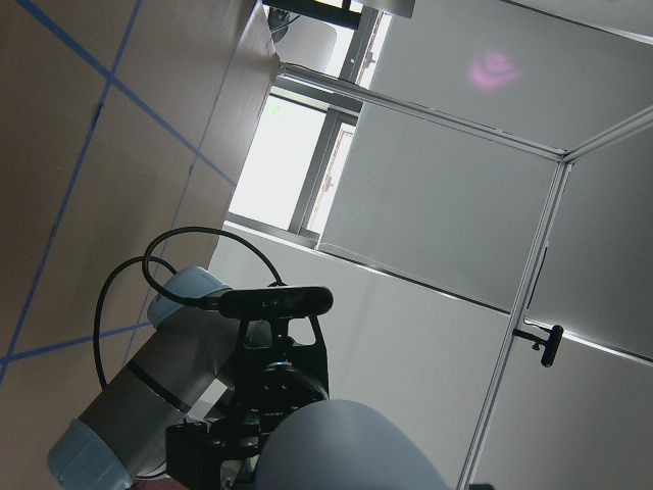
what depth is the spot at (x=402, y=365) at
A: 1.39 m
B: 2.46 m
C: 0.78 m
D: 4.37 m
B

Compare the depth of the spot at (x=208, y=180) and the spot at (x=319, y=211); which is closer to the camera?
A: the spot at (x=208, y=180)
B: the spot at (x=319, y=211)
A

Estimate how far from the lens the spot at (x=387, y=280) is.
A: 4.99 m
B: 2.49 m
B

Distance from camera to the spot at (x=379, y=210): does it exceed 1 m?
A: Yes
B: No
A

